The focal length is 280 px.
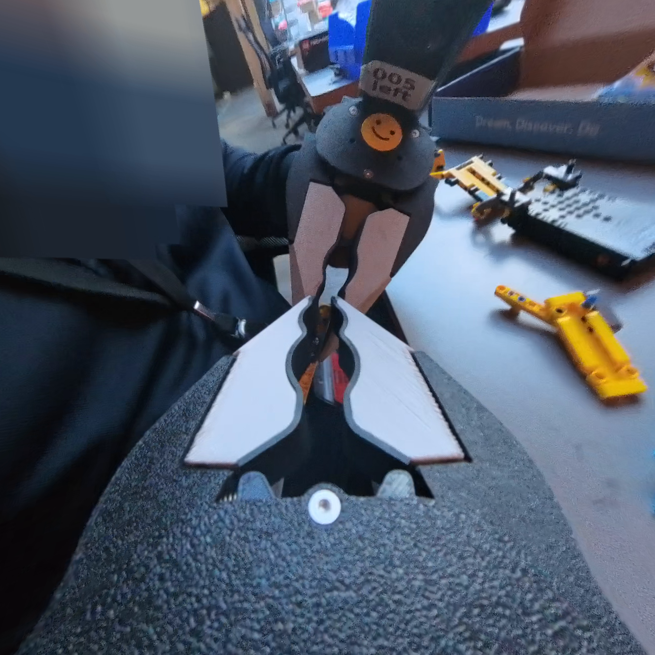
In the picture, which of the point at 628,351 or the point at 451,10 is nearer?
the point at 451,10

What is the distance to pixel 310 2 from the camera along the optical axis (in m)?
3.068

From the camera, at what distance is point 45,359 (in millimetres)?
142

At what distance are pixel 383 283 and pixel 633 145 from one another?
1.166ft

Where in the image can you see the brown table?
[498, 410]

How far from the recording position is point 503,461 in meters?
0.064

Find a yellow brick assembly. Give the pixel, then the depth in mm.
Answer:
[584,341], 187 mm

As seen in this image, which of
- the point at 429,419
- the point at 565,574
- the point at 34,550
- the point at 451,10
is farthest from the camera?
the point at 34,550

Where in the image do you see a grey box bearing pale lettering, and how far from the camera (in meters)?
[534,129], 0.355 meters

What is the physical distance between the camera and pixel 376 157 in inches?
6.74

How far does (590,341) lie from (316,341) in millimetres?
183

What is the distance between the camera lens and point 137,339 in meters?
0.180

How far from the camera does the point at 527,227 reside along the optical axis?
0.267 m

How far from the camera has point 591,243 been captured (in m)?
0.222

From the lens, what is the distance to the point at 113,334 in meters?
0.173

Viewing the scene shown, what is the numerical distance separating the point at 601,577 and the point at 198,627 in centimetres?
18.3

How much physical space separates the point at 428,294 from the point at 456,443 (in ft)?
0.713

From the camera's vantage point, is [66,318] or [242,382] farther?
[66,318]

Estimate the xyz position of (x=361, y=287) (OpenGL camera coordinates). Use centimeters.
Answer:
(2.0, 2.3, -16.3)

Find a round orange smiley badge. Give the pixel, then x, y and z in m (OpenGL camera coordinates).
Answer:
(381,133), at (0.033, 0.120, -0.173)

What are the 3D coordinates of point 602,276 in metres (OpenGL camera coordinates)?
(0.222, 0.041, -0.226)
